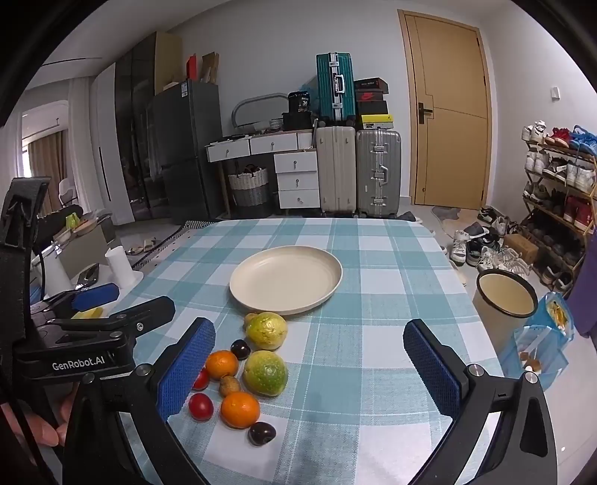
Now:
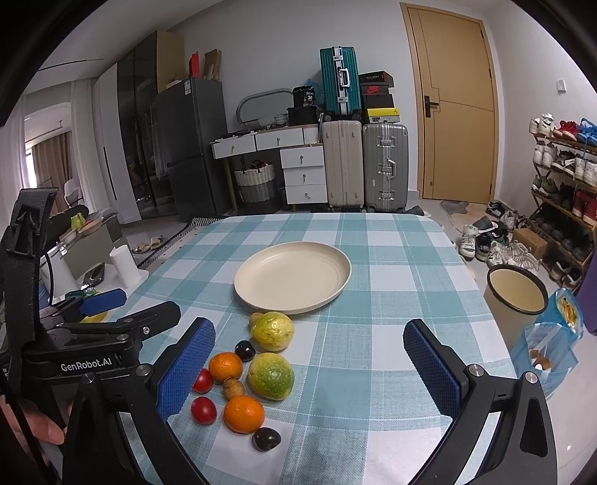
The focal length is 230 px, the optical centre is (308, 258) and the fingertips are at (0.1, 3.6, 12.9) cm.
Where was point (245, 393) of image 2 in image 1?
[241, 390]
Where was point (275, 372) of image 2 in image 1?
[270, 368]
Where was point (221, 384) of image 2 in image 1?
[217, 381]
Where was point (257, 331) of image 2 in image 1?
[252, 331]
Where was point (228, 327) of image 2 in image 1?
[224, 326]
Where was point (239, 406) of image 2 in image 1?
[235, 402]
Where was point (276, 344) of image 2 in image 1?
[270, 343]
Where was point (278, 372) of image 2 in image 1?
[273, 368]
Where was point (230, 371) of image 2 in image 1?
[226, 368]
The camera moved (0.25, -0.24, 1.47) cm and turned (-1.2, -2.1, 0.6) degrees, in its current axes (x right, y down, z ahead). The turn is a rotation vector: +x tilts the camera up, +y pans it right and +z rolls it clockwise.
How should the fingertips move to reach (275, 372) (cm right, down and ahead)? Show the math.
Same point in image 1: (270, 368)
Lens distortion: small
Corrected for the turn = (270, 368) rotated by (1.2, 2.1, -0.6) degrees = (280, 362)
Disparity in y = 362 - 372 = -10 px
Pixels from centre = 362 - 258 = 104 px
Depth = (focal length * move down - pixels from centre * move ahead) / disparity = (230 * (-0.24) - 104 * 1.47) / (-10) = (-55.2 - 152.88) / (-10) = -208.08 / (-10) = 20.8 cm
Right of the camera ≈ -3.4 cm
Down from the camera ≈ 11.4 cm
Offset = (right, down, depth) - fingertips = (-3.4, 11.4, 20.8) - (0.1, 3.6, 12.9) = (-3.5, 7.8, 7.9) cm
Is that point where the fingertips would close? no
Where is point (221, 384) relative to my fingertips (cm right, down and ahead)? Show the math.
Same point in image 1: (217, 381)
Lens distortion: large, but it mostly cancels out here
Corrected for the turn = (217, 381) rotated by (1.2, 2.1, -0.6) degrees = (229, 374)
Disparity in y = 374 - 384 = -10 px
Pixels from centre = 374 - 258 = 116 px
Depth = (focal length * move down - pixels from centre * move ahead) / disparity = (230 * (-0.24) - 116 * 1.47) / (-10) = (-55.2 - 170.52) / (-10) = -225.72 / (-10) = 22.6 cm
Right of the camera ≈ -10.3 cm
Down from the camera ≈ 14.7 cm
Offset = (right, down, depth) - fingertips = (-10.3, 14.7, 22.6) - (0.1, 3.6, 12.9) = (-10.4, 11.1, 9.7) cm
Is that point where the fingertips would close? no
